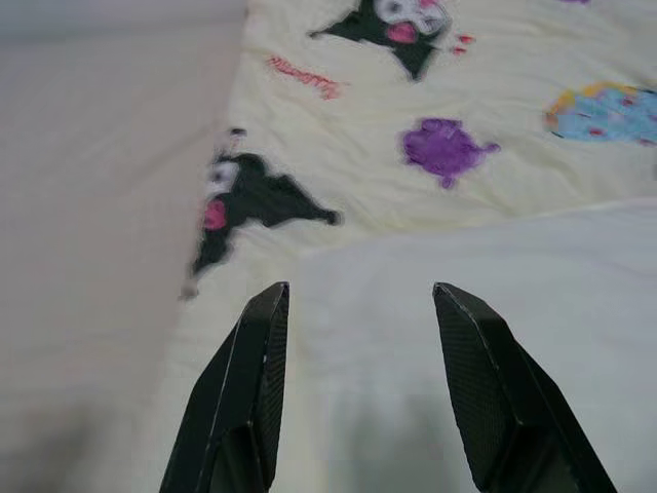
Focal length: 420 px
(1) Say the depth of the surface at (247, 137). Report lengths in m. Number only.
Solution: 0.533
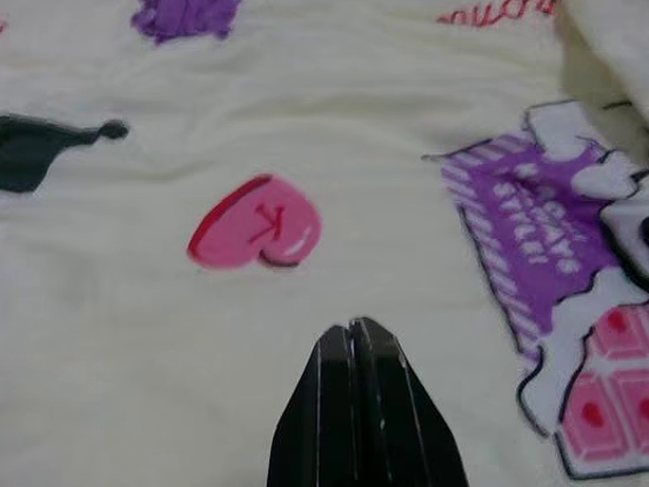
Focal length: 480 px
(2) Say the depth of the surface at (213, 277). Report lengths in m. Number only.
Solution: 0.247
